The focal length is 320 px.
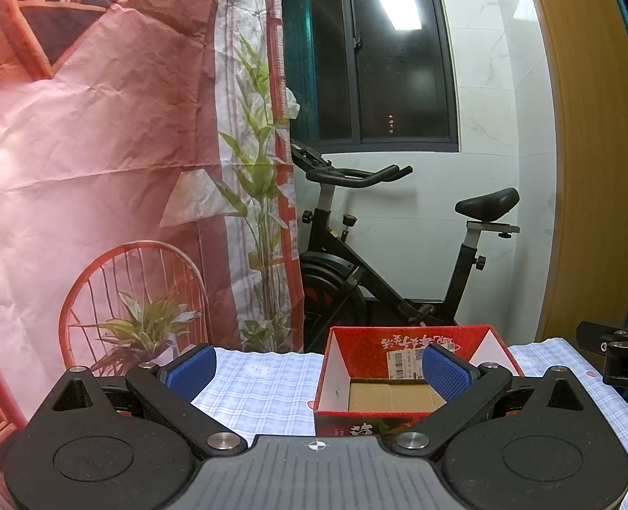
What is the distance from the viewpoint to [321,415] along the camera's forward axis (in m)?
0.349

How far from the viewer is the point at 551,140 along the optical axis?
2.439ft

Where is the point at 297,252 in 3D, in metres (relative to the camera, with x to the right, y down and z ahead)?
(-0.061, -0.010, 1.173)

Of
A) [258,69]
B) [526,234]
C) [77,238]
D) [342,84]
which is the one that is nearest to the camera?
[77,238]

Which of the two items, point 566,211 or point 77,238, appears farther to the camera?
point 566,211

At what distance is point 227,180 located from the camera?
0.804 meters

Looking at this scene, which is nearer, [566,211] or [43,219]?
[43,219]

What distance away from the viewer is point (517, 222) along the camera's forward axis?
117.8 centimetres

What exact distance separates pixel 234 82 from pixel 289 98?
0.757m

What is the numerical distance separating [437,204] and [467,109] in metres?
0.449

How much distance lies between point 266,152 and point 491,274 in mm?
1073

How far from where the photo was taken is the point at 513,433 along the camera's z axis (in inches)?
2.06

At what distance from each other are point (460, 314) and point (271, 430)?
1.181 m

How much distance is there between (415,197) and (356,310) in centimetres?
55.3

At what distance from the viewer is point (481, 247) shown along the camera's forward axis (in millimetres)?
1278

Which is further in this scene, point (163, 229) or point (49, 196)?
point (163, 229)

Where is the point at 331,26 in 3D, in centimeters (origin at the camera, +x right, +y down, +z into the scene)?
(9.2, -126.8, 144.4)

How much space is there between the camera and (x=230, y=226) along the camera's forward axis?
83.7cm

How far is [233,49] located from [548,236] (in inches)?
44.41

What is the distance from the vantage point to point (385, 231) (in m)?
1.427

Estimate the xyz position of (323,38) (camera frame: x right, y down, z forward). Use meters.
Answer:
(0.045, -1.207, 1.489)

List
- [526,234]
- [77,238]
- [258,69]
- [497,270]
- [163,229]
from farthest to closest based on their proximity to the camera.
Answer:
1. [497,270]
2. [526,234]
3. [258,69]
4. [163,229]
5. [77,238]

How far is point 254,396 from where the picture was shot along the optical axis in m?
0.557
